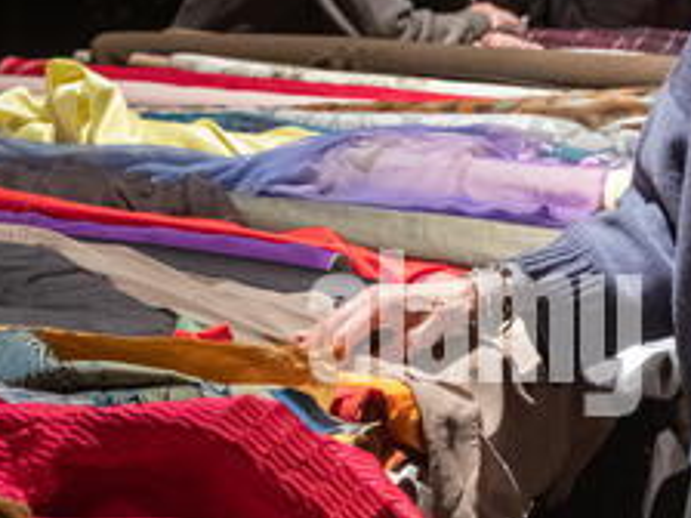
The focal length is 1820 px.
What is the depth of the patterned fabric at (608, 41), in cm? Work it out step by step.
Opposite edges: (530, 33), (684, 43)
True size: about 33.5 cm
Size in pixels = sqrt((684 - 530)^2 + (43 - 33)^2) = 154 px
Distance from the camera = focal length * true size / size in pixels = 1820 * 33.5 / 154 = 395.9 cm
